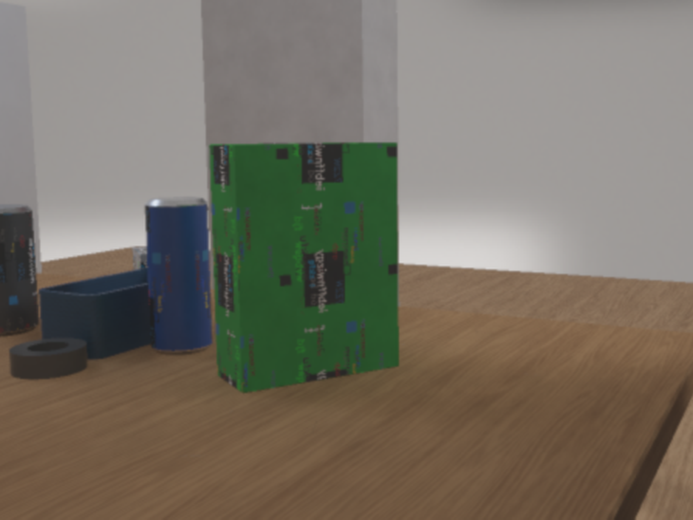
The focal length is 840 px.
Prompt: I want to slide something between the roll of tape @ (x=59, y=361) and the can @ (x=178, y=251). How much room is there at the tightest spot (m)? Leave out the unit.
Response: 0.056

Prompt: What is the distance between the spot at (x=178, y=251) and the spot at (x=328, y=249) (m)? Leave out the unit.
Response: 0.151

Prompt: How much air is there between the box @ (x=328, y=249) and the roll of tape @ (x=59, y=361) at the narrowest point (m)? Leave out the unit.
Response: 0.115

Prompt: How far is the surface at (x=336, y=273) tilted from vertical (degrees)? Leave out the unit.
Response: 0

